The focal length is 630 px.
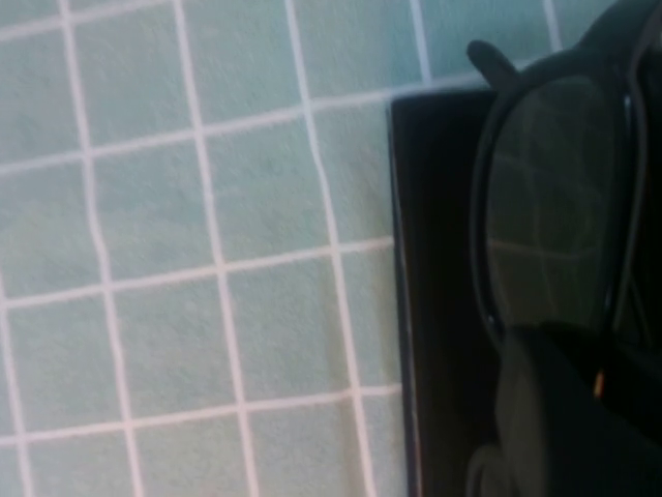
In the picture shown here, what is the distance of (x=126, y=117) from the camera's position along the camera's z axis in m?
0.216

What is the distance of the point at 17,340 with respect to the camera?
22.3 cm

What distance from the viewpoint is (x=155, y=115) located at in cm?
21.5

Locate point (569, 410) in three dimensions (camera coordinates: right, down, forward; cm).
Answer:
(3.3, 2.0, 8.6)

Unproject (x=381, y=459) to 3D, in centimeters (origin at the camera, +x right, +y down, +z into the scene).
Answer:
(1.8, 6.8, 21.6)

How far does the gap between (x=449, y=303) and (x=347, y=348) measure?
0.047 meters

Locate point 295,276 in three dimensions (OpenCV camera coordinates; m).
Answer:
(-0.012, 0.005, 0.214)

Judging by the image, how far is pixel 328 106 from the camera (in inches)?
8.26

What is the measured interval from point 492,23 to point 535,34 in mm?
14

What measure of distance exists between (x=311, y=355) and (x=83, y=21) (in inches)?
5.45

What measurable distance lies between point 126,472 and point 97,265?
0.076 metres

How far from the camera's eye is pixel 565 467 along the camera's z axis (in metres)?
0.073

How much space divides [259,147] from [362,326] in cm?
7.0

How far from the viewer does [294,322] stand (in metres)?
0.216

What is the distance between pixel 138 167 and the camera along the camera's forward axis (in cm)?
21.6

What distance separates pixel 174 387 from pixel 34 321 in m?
0.054

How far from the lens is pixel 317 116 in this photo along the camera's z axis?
0.210 metres

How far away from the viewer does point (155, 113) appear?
215 millimetres
